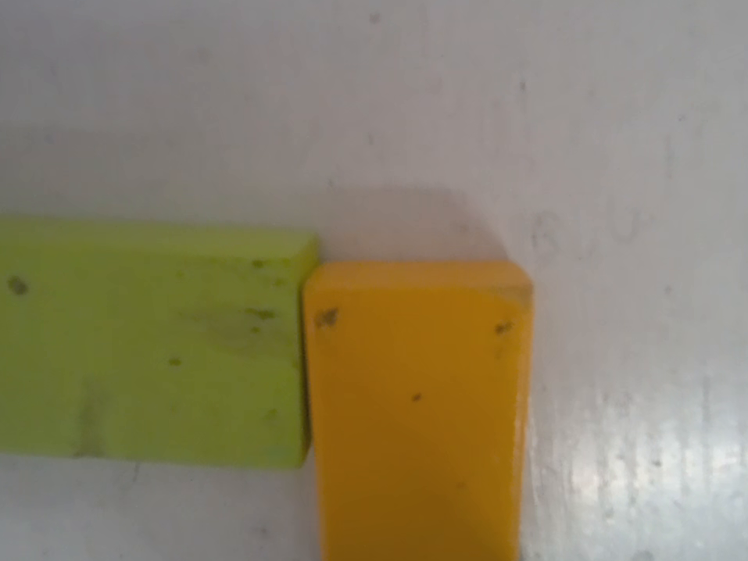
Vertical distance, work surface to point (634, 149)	0.0 cm
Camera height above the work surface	7.6 cm
